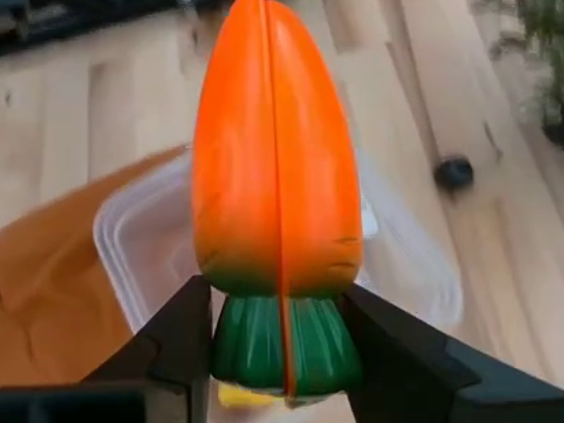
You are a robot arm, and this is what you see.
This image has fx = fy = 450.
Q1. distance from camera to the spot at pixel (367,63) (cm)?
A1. Depth: 39.0 centimetres.

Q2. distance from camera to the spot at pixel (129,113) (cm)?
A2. Depth: 39.3 centimetres.

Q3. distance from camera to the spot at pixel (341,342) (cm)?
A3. Depth: 8.5 centimetres.

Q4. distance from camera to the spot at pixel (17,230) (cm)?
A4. Depth: 33.6 centimetres.

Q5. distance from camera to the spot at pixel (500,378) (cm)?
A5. Depth: 6.6 centimetres.

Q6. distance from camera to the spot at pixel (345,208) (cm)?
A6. Depth: 8.7 centimetres.

